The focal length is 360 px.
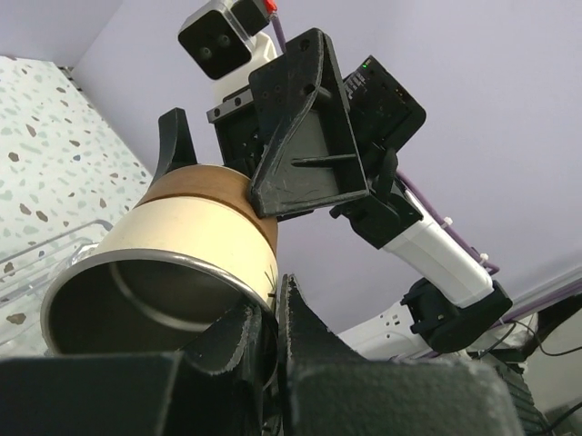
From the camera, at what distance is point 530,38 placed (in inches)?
24.01

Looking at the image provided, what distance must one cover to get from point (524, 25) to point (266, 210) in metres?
0.699

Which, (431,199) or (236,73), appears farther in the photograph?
(431,199)

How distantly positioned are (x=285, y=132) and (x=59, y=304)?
0.115 m

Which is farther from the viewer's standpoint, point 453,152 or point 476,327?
point 453,152

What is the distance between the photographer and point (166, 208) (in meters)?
0.122

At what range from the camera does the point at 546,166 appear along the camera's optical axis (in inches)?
26.26

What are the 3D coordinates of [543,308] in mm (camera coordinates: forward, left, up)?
(738, -519, -184)

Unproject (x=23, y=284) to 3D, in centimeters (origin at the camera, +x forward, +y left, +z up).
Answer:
(45.6, 35.6, -8.3)

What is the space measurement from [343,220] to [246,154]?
1.845ft

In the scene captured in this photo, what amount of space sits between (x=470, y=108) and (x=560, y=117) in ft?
0.508

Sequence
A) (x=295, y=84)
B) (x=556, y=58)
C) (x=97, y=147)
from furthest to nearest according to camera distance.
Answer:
(x=97, y=147) > (x=556, y=58) > (x=295, y=84)

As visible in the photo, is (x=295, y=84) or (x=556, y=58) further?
(x=556, y=58)

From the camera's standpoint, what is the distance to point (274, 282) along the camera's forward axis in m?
0.123

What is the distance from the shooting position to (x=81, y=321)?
0.128m

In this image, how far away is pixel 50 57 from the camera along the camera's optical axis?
748mm

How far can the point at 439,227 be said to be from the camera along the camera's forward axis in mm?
381

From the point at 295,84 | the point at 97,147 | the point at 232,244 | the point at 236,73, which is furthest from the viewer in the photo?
the point at 97,147

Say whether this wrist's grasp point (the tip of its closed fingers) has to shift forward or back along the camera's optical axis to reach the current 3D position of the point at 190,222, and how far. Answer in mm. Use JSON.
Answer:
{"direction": "back", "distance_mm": 32}

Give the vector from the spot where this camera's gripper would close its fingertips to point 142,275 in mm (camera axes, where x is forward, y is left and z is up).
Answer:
(3, 58, 1)

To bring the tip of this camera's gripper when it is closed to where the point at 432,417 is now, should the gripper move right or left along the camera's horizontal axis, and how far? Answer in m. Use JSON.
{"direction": "right", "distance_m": 0.020}

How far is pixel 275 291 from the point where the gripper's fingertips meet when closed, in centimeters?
2.4

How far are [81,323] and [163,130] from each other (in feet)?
0.550

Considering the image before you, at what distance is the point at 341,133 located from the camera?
0.659 ft

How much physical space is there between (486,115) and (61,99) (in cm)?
83.9

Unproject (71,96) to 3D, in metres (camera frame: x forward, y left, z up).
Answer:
(0.743, 0.478, 0.263)

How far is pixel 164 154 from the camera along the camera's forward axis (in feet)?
0.805
